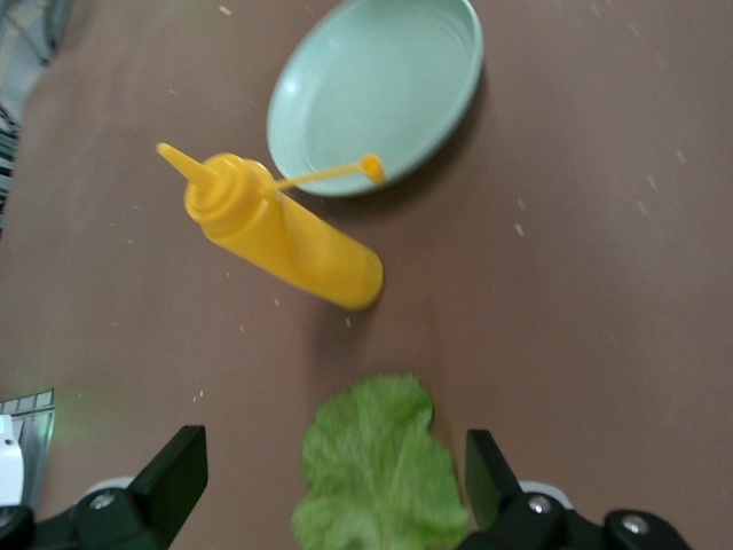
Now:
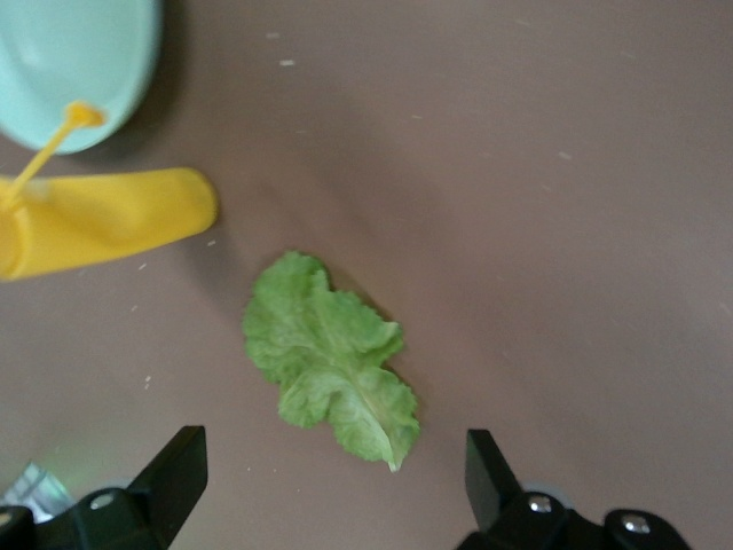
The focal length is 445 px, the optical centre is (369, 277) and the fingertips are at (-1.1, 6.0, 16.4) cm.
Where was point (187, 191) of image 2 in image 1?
[366, 270]
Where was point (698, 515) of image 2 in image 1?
out of view
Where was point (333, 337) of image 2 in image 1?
[398, 483]
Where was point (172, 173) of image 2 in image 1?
[364, 250]
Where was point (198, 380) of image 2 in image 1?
[241, 428]
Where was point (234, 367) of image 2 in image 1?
[281, 440]
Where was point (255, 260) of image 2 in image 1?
[375, 361]
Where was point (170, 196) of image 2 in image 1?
[353, 265]
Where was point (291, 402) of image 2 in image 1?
[312, 515]
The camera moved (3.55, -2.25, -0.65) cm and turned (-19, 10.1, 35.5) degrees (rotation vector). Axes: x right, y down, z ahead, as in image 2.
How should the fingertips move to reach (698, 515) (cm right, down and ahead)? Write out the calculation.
In image 1: out of view, so can't triangulate
Depth by eye ≈ 26.1 cm
Right of the camera ≈ 19.5 cm
Down from the camera ≈ 14.1 cm
Offset = (right, down, depth) − fingertips = (19.5, 14.1, 26.1) − (-1.1, 6.0, 16.4) = (20.6, 8.1, 9.7) cm
Between the fingers? no
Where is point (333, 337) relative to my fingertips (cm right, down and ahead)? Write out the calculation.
In image 1: (398, 483)
Lens distortion: small
With the camera's turn undone = (398, 483) rotated by (19, -10.1, -35.5) degrees = (386, 303)
Disparity in x = 386 − 333 = 53 px
Pixels from centre = 386 − 369 = 17 px
Depth = (focal length × move right − pixels from centre × move ahead) / disparity = (445 × 3.55 − 17 × (-0.65)) / 53 = (1579.75 − (-11.05)) / 53 = 1590.8 / 53 = 30.0 cm
Right of the camera = (x − centre x) × depth / focal length = (333 − 369) × 30.0 / 445 = -2.4 cm
Down from the camera = (y − centre y) × depth / focal length = (337 − 277) × 30.0 / 445 = 4.0 cm
Offset = (right, down, depth) − fingertips = (-2.4, 4.0, 30.0) − (-1.1, 6.0, 16.4) = (-1.3, -2.0, 13.6) cm
Between the fingers? no
